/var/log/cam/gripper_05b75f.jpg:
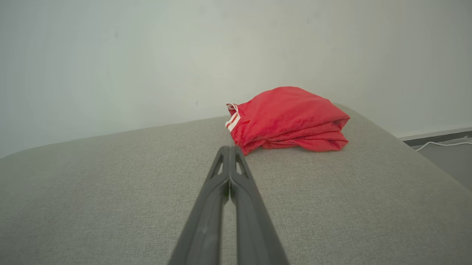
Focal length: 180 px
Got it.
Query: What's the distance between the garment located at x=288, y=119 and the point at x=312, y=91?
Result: 39.6 cm
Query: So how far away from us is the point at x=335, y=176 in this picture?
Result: 26.6 cm
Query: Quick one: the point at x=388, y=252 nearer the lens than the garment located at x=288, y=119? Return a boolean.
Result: true
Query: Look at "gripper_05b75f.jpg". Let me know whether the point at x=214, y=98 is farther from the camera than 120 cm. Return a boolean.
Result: false
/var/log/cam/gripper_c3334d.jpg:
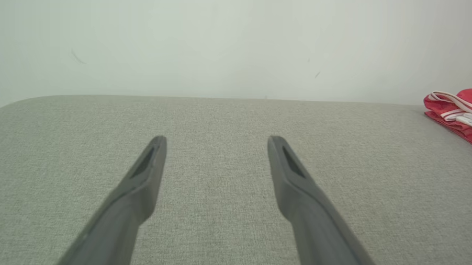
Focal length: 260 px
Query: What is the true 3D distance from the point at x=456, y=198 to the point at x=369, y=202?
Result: 10.7 cm
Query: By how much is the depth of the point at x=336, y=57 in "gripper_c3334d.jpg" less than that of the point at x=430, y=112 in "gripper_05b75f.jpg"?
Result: 9.4 cm
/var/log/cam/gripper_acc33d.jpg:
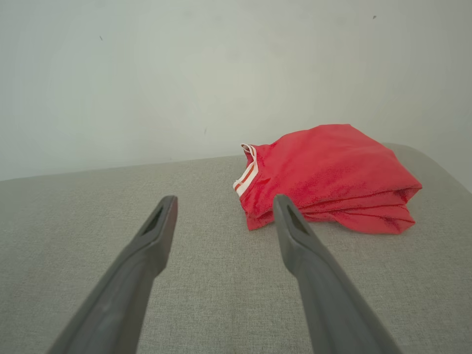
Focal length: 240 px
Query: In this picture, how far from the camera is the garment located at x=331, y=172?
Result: 28.3 cm
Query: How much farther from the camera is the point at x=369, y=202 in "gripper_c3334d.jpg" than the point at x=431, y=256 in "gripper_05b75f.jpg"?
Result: 10.4 cm
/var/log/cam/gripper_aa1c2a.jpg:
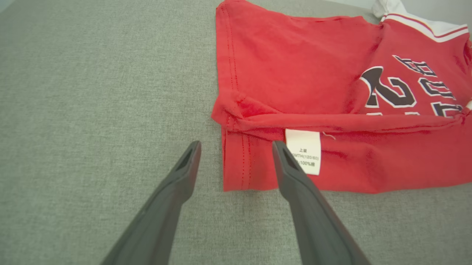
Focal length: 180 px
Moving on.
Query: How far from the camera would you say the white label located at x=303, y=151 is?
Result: 12.2 cm
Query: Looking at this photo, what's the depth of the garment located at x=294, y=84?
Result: 16.8 cm
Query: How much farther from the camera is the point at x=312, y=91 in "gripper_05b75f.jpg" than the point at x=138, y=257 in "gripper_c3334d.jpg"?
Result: 43.5 cm
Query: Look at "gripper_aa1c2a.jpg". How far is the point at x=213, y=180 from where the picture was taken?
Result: 13.0 cm
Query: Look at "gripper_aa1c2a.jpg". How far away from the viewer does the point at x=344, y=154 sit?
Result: 12.9 cm
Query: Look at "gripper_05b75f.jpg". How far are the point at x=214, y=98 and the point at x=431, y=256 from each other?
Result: 58.6 cm
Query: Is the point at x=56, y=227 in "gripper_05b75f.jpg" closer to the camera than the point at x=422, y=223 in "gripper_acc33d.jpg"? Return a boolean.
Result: true
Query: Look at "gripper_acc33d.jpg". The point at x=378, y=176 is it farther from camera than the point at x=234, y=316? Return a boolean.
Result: true
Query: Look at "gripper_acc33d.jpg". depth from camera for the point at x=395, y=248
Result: 26.7 cm
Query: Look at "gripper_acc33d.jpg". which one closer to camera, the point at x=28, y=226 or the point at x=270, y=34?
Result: the point at x=28, y=226
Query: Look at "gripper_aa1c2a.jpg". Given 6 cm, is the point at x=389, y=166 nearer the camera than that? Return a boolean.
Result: false
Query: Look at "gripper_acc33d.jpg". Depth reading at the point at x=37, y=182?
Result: 49.7 cm
